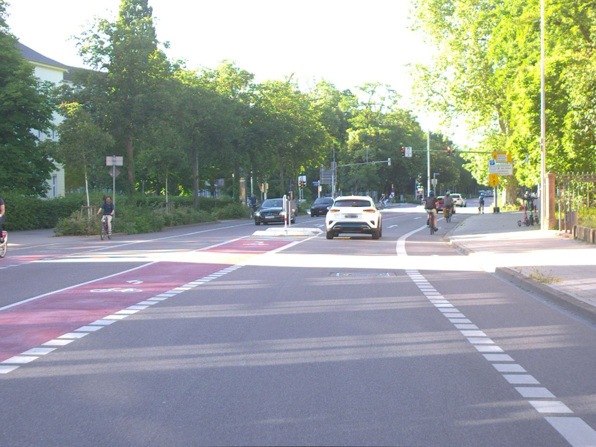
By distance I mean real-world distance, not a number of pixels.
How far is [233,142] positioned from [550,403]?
69.1m

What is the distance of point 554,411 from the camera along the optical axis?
30.4 feet

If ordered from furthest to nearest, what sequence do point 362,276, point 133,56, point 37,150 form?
point 37,150 > point 133,56 > point 362,276

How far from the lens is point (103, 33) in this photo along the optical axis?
61725 mm

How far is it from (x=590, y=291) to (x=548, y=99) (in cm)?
2992

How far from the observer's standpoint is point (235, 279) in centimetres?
2329

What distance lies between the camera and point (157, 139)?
6013 cm

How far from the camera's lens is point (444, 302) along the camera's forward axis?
60.3 ft

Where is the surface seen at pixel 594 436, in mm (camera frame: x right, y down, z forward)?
(1940, 1382, 8367)

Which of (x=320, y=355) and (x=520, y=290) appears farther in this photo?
(x=520, y=290)

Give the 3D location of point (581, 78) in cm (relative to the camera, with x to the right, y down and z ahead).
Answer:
(989, -504, 4448)

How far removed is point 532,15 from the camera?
202 ft

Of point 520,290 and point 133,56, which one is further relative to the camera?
point 133,56

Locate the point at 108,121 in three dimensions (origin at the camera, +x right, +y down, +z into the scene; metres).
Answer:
(-9.13, -4.88, 61.53)

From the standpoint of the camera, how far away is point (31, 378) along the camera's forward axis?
10.7 meters

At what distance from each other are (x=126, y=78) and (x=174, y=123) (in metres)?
3.33

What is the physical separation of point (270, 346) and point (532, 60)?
46.4 meters

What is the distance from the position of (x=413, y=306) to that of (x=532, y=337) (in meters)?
3.92

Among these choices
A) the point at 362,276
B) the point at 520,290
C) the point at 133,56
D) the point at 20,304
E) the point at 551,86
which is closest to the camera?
the point at 20,304

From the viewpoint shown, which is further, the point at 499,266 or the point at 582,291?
the point at 499,266

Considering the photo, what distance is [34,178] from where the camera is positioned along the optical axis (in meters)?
64.5

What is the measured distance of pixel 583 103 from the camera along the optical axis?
156 ft

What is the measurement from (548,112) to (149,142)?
2455 cm
